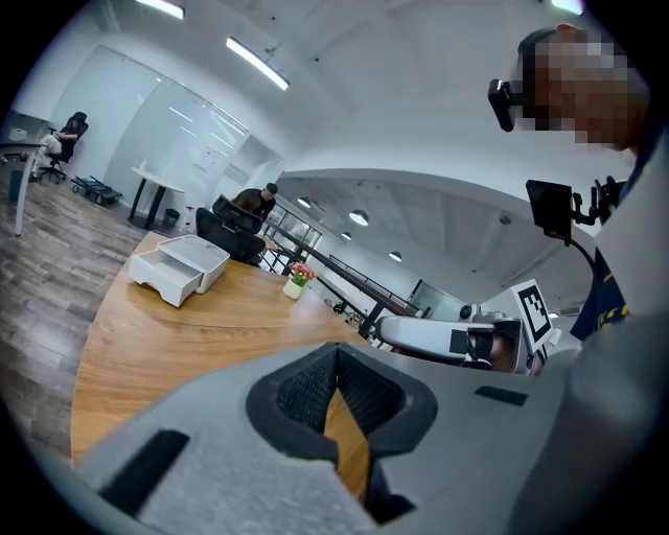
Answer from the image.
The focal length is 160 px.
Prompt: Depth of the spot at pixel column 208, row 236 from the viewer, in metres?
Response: Roughly 0.873 metres

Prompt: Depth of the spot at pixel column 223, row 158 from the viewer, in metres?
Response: Roughly 2.304 metres

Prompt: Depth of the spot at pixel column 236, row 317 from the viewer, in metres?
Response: Roughly 0.427 metres

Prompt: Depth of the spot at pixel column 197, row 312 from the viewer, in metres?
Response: Roughly 0.333 metres

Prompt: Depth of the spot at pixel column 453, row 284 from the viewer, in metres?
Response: Roughly 4.930 metres

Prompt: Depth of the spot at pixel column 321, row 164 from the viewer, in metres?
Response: Roughly 2.349 metres

